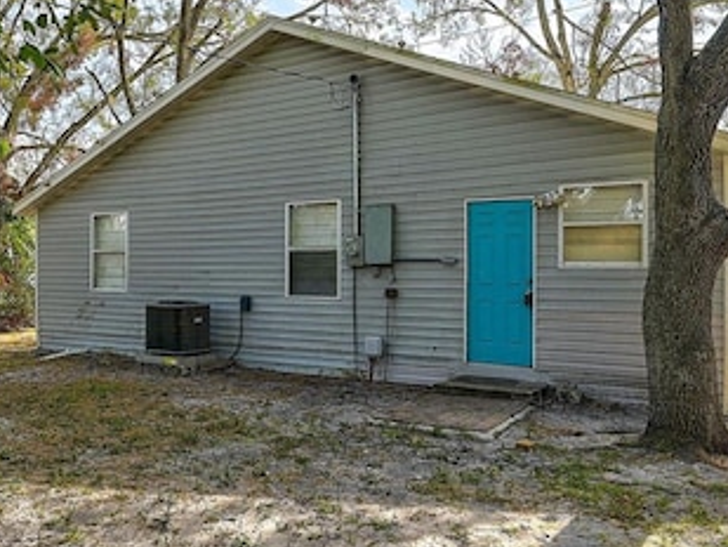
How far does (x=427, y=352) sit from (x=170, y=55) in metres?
12.3

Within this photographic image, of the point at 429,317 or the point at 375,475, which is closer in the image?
the point at 375,475

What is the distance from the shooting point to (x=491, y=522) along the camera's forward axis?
13.5 ft

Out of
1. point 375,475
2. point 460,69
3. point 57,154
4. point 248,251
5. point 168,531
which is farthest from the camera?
point 57,154

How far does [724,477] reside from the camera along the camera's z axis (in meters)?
5.17

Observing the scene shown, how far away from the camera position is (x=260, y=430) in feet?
20.1

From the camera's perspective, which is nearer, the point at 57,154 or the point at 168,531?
the point at 168,531

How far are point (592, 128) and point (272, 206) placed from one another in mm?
3995

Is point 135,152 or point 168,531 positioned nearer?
point 168,531

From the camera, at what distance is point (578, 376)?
7659mm

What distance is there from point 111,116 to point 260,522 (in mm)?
16229

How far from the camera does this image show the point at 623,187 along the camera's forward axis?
24.5ft

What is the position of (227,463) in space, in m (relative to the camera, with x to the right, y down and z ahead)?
(-1.03, 1.40, 5.06)

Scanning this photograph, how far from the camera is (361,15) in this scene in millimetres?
16559

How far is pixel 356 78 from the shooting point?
28.5ft

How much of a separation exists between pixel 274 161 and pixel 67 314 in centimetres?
451

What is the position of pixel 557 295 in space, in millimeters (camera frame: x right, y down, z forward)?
(1991, 229, 7740)

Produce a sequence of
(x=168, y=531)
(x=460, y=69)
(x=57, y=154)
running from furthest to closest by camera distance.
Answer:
(x=57, y=154) > (x=460, y=69) > (x=168, y=531)

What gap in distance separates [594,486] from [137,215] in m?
7.67

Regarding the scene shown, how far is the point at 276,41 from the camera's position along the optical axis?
9.10 metres

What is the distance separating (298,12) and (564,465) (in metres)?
14.6

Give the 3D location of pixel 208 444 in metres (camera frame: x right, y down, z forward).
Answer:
(-1.29, 1.40, 5.56)

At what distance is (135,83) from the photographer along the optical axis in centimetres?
1794
